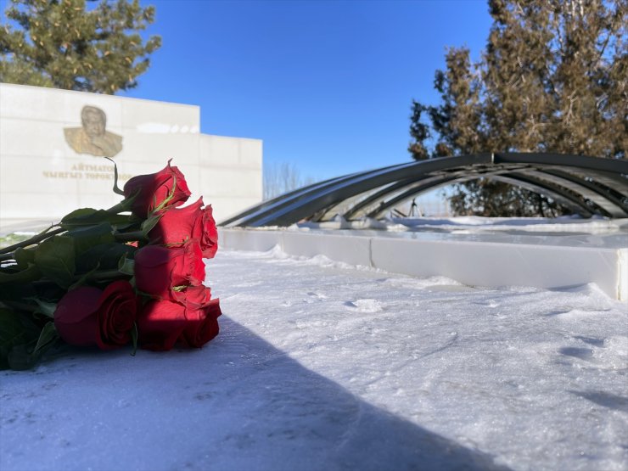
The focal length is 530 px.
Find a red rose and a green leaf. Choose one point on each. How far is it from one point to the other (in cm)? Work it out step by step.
Red rose: at (97, 316), depth ≈ 37.5 cm
Green leaf: at (92, 218), depth ≈ 41.4 cm
Gap across the image ≈ 7.4 cm
Depth gap = 41.4 - 37.5 = 3.9 cm
Straight-line distance = √(gap across the image² + depth gap²) = √(7.4² + 3.9²) = 8.4 cm
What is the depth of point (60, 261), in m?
0.379
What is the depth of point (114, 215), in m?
0.422
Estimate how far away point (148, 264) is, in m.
0.379
